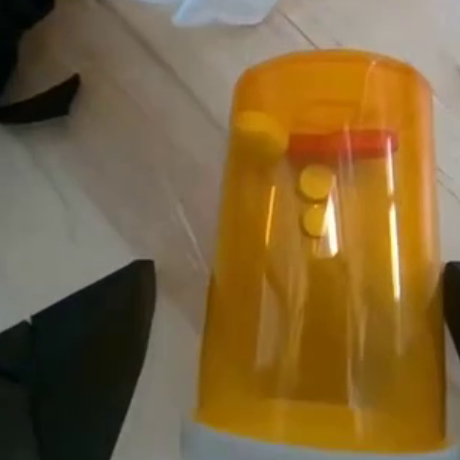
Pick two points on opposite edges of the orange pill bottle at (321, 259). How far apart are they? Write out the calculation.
Real size ≈ 4.4 cm
Opposite edges: (215, 259), (439, 259)
Apparent size = 439 − 215 = 224 px
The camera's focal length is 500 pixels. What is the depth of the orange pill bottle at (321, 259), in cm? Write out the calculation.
Distance = focal length × real size ÷ apparent size = 500 × 4.4 ÷ 224 = 9.8 cm
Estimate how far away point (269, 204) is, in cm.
9.3
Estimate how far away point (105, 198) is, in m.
0.117
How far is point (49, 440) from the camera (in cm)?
6.3
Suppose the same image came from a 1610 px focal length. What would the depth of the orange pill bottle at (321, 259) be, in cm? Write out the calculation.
Distance = focal length × real size ÷ apparent size = 1610 × 4.4 ÷ 224 = 31.6 cm
